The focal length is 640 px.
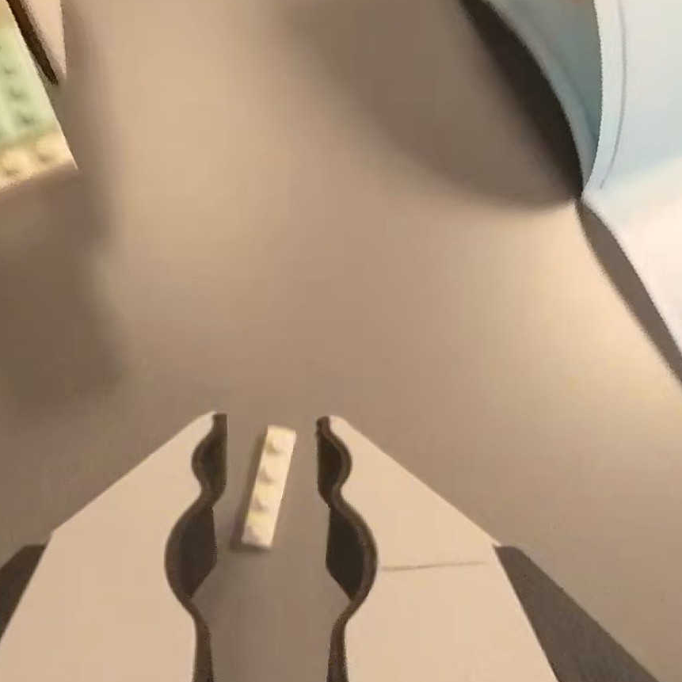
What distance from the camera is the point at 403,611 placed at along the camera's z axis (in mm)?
79

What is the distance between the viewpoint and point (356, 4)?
0.237 metres

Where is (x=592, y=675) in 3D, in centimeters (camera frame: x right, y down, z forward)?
(2.9, 4.0, 7.1)

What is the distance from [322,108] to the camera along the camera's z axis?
0.220 metres

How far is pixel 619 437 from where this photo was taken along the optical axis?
189 millimetres

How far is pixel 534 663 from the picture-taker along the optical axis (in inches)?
2.84

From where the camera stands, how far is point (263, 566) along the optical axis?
16.1cm

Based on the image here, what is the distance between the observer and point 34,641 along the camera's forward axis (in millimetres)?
69

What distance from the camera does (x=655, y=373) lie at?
0.651 ft

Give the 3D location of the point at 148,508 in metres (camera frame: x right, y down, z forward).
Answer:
(-0.031, 0.028, 0.097)

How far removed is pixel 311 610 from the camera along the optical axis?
158mm

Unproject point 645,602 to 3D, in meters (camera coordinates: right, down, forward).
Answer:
(0.082, 0.073, 0.171)
